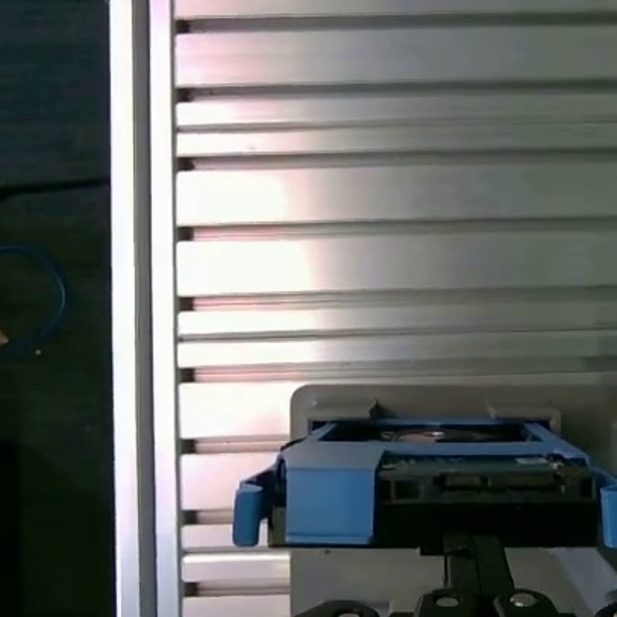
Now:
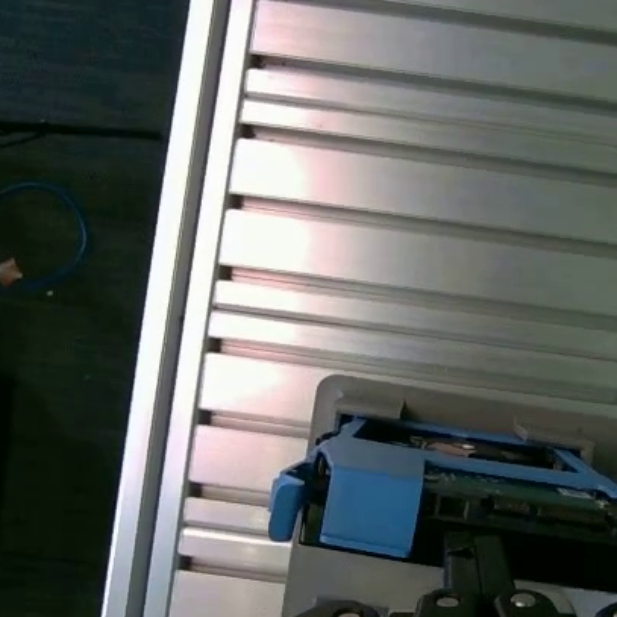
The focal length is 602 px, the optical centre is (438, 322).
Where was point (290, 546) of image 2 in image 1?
[285, 557]
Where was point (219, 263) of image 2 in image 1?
[178, 295]
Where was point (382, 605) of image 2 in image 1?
[383, 604]
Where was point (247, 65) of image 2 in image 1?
[175, 100]
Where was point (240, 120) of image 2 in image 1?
[176, 154]
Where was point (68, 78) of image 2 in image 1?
[22, 137]
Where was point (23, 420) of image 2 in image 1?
[31, 481]
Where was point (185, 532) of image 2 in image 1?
[186, 560]
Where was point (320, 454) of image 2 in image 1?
[282, 460]
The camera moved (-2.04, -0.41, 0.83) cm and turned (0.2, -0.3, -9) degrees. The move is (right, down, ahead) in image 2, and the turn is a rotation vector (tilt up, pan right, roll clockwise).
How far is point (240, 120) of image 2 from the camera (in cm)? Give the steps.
In image 1: (176, 154)
Lens distortion: small
Corrected for the turn = (176, 154) rotated by (-0.2, 0.3, 9) degrees = (209, 118)
Parallax in x = 209 - 240 = -31 px
Pixels from centre = 209 - 438 = -229 px
Depth = (focal length * move right - pixels from centre * move ahead) / parallax = (602 * (-2.04) - (-229) * 0.83) / (-31) = (-1228.08 - (-190.07)) / (-31) = -1038.01 / (-31) = 33.5 cm
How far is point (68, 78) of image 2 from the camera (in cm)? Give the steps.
In image 1: (22, 137)
Lens distortion: small
Corrected for the turn = (22, 137) rotated by (-0.2, 0.3, 9) degrees = (61, 78)
Parallax in x = 61 - 68 = -7 px, too small to triangulate
Depth ≈ 115.6 cm
